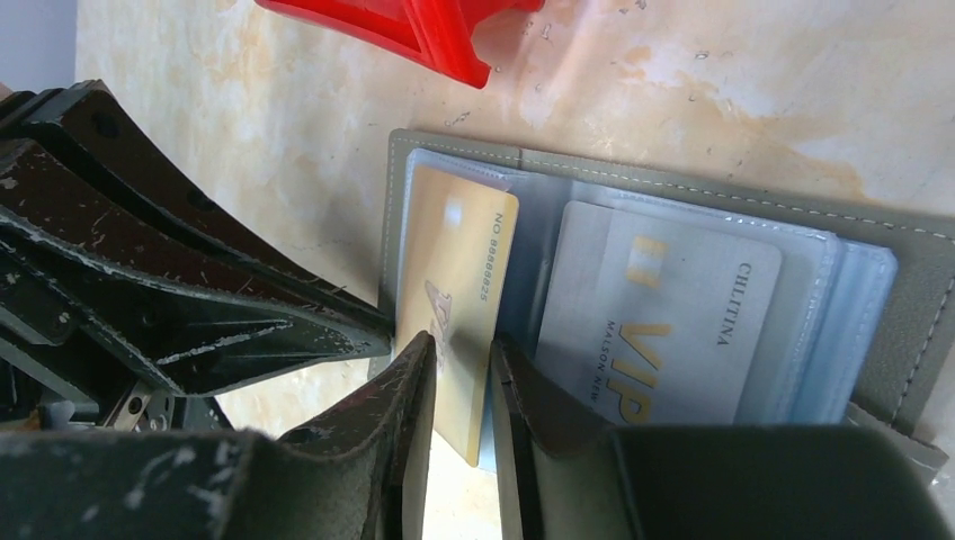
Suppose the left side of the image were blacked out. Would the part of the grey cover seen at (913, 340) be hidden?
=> no
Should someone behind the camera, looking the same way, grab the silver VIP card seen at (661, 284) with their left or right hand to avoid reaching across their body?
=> right
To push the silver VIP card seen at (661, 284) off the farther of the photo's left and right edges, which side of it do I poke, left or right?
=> right
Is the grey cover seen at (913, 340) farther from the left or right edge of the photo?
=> left
